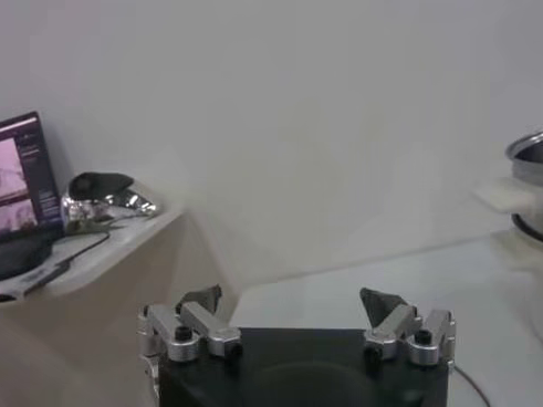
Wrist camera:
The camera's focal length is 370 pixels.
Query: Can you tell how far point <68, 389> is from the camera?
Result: 90.9 cm
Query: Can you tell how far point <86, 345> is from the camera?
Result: 87.4 cm
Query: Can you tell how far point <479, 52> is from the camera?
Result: 60.4 cm
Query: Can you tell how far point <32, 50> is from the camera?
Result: 74.2 cm
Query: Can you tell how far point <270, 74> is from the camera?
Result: 66.7 cm
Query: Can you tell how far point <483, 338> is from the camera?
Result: 42.9 cm
